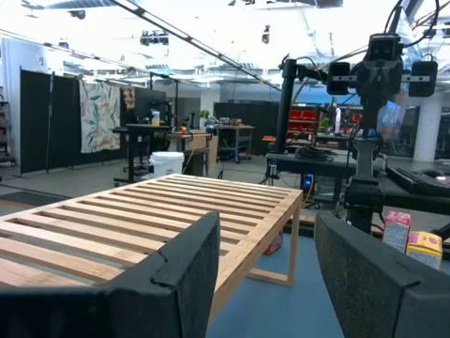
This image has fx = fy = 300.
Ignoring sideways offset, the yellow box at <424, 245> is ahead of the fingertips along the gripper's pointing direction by 25.4 cm.
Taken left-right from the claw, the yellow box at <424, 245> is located 23.7 cm to the right.
